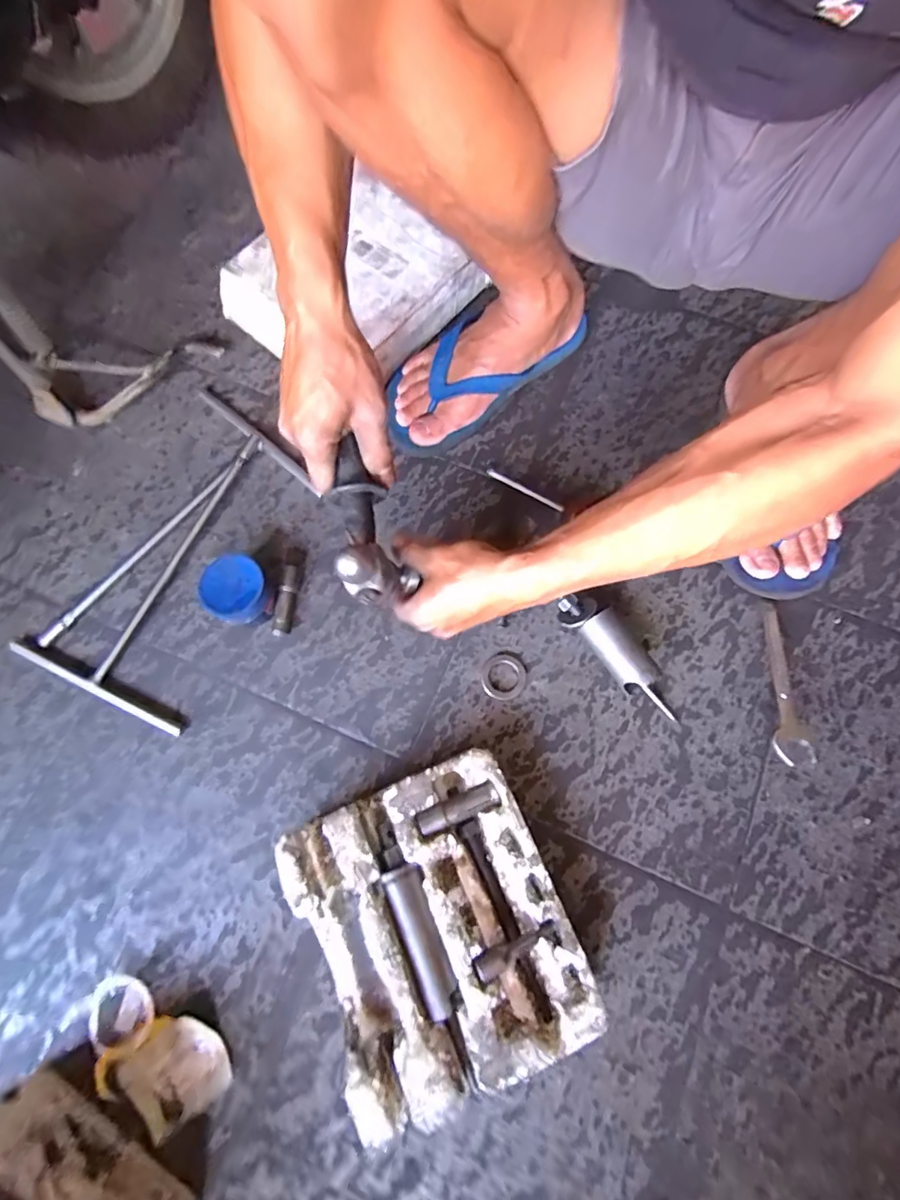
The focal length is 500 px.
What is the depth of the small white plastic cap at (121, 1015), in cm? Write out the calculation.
Opposite edges: (117, 974), (117, 1048)
True size across the view ≈ 5.9 cm
Size in pixels = 1048 - 974 = 74 px
Depth = focal length · true size / size in pixels = 500 · 5.9 / 74 = 39.9 cm
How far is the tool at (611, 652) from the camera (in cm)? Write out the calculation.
Opposite edges: (558, 601), (678, 725)
True size across the view ≈ 16.1 cm
Size in pixels = √((678 - 558)² + (725 - 601)²) = 173 px
Depth = focal length · true size / size in pixels = 500 · 16.1 / 173 = 46.5 cm
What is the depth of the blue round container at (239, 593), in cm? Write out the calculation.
Opposite edges: (197, 593), (270, 593)
True size across the view ≈ 7.3 cm
Size in pixels = 270 - 197 = 73 px
Depth = focal length · true size / size in pixels = 500 · 7.3 / 73 = 50.0 cm
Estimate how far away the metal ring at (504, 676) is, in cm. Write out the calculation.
Opposite edges: (504, 651), (504, 701)
True size across the view ≈ 4.8 cm
Size in pixels = 701 - 651 = 50 px
Depth = focal length · true size / size in pixels = 500 · 4.8 / 50 = 48.0 cm
